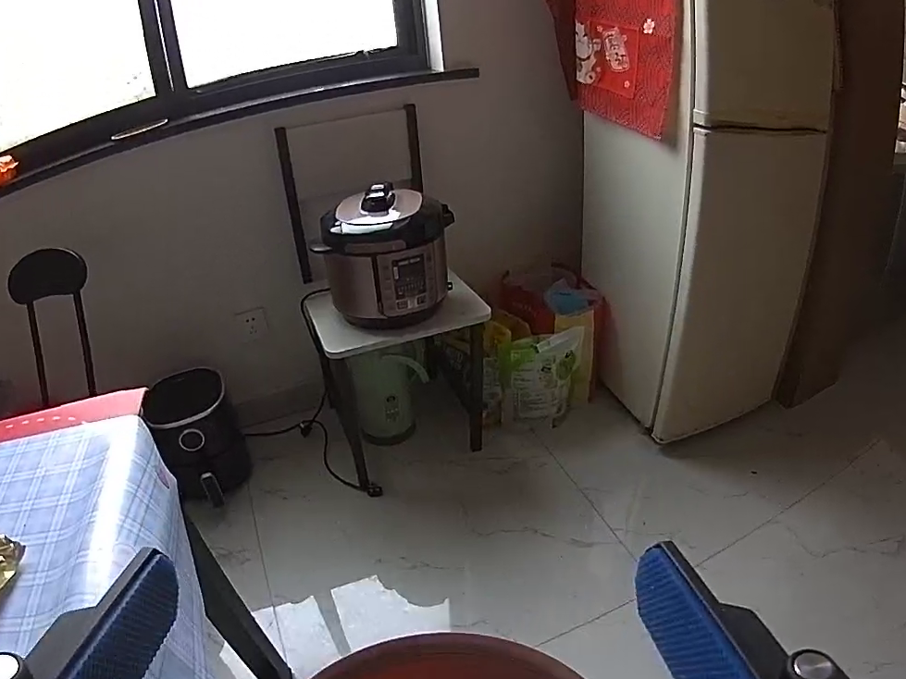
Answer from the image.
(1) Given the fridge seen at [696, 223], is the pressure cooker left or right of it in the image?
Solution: left
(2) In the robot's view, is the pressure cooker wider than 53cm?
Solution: no
